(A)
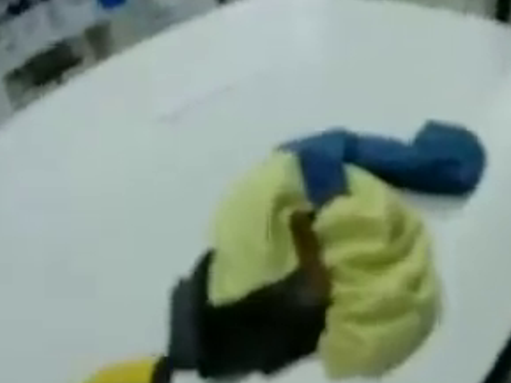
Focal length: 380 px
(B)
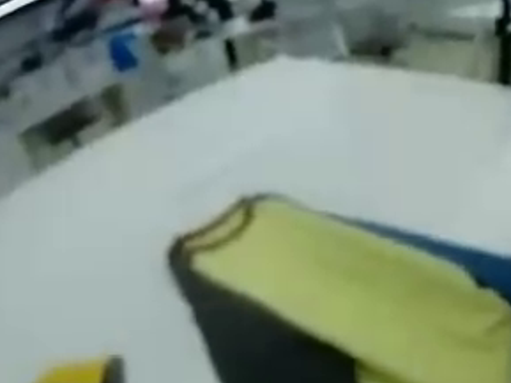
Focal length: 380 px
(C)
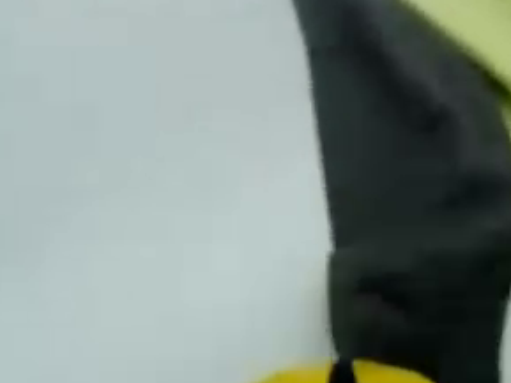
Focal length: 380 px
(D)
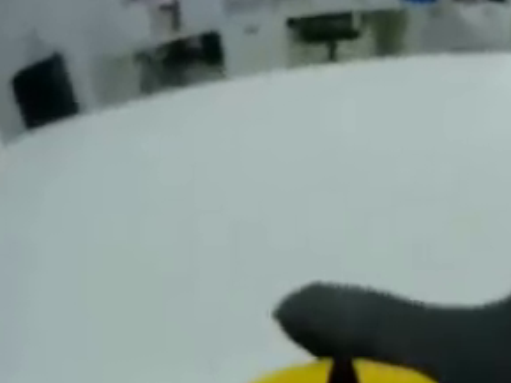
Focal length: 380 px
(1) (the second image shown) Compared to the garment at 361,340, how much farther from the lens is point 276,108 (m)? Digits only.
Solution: 0.618
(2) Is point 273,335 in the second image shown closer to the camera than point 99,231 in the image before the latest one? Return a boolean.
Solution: False
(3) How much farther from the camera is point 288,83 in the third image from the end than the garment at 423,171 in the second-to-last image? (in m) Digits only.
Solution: 0.905
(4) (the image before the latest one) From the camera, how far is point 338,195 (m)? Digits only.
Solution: 0.182
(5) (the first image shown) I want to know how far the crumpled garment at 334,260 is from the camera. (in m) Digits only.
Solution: 0.280
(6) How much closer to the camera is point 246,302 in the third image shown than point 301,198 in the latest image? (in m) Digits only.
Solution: 0.326
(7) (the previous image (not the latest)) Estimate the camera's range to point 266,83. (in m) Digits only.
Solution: 0.227
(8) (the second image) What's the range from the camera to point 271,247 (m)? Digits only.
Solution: 0.463
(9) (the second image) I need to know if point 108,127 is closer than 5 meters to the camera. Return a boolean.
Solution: True
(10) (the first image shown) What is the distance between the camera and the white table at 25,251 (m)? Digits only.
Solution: 0.449
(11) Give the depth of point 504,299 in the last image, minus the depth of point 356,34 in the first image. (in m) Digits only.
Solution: -0.458
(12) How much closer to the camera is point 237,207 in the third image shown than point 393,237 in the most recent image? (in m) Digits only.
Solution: 0.205
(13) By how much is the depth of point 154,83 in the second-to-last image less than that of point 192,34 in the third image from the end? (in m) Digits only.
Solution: 2.396
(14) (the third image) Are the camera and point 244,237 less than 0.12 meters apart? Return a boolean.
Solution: False
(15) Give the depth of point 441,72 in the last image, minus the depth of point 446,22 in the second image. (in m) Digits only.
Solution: -3.292
